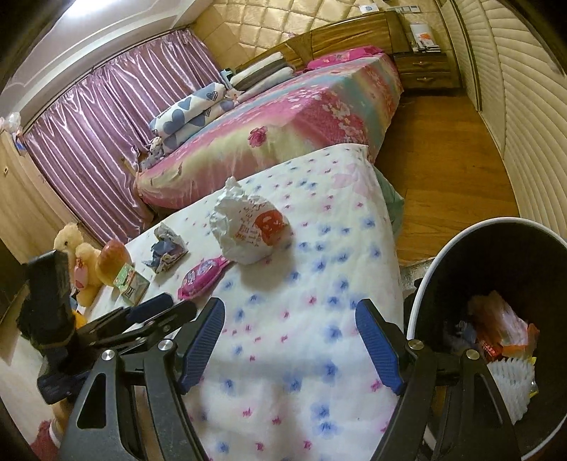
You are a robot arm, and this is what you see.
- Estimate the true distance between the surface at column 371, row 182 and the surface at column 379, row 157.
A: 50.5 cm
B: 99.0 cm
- B
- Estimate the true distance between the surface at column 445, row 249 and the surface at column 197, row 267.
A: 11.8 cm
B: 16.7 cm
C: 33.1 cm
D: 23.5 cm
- D
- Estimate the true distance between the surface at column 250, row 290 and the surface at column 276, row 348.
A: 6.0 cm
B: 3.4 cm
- A
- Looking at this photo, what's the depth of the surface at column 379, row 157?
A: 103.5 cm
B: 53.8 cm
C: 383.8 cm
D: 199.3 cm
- A
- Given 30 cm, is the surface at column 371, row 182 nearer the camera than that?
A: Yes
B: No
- A
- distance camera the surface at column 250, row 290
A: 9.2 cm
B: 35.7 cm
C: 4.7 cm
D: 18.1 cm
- D
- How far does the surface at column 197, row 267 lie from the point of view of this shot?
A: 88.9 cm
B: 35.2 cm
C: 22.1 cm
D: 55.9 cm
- C
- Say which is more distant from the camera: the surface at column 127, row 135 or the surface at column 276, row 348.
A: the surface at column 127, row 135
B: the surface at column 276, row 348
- A
